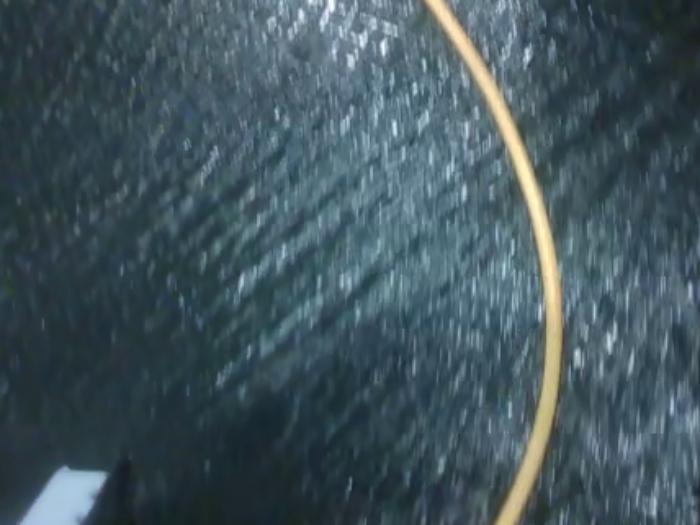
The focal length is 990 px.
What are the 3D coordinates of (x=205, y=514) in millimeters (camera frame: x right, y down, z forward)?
(-53, 93, 377)

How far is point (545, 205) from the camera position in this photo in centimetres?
37.5

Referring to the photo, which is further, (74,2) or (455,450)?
(74,2)

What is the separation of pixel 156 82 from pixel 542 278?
0.170 m

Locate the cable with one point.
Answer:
(538, 236)

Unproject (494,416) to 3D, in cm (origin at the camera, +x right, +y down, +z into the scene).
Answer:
(5.4, 5.7, 36.9)

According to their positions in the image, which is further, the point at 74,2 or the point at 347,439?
the point at 74,2

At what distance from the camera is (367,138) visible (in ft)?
1.273

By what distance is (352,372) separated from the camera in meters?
0.377

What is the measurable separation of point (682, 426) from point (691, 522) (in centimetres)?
3.4

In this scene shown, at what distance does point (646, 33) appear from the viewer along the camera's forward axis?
381 millimetres

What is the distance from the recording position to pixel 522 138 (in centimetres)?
38.1

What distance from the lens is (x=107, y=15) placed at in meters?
0.404

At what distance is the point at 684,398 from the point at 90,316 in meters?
0.226

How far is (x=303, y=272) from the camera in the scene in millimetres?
384

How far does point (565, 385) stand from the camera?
36.7cm
